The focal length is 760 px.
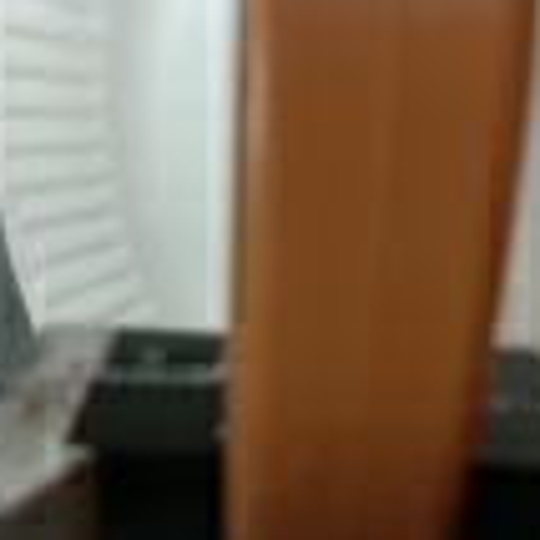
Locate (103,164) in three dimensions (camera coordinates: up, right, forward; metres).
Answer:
(0.025, -0.039, 0.182)

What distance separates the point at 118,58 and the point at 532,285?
104mm

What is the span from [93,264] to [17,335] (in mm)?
53

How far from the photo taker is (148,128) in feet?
0.588

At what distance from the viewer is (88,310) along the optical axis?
184 mm

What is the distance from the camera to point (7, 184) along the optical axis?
187mm

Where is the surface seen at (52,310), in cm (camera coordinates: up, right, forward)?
(-1.0, -5.2, 18.6)

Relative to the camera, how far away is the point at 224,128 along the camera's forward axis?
17.3 centimetres

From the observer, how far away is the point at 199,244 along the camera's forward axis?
0.178m

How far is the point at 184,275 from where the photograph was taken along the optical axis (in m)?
0.180

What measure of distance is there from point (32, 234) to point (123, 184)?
0.026 meters

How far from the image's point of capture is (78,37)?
177 millimetres

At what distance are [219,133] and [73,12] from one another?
42 mm

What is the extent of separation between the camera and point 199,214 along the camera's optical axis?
17.7cm

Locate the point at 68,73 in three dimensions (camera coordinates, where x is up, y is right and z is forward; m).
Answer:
(0.045, -0.046, 0.179)

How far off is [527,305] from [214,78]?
3.29 inches

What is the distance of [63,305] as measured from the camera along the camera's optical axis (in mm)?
185

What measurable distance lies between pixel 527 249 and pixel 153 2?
9.7cm
